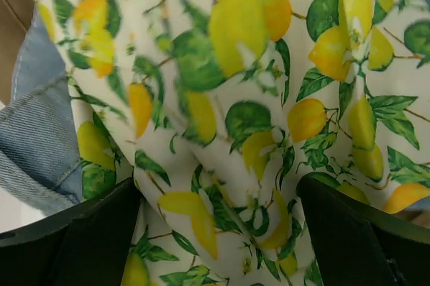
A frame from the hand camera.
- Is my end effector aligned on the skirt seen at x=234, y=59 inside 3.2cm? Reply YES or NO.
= NO
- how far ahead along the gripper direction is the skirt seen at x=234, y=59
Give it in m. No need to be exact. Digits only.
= 0.01
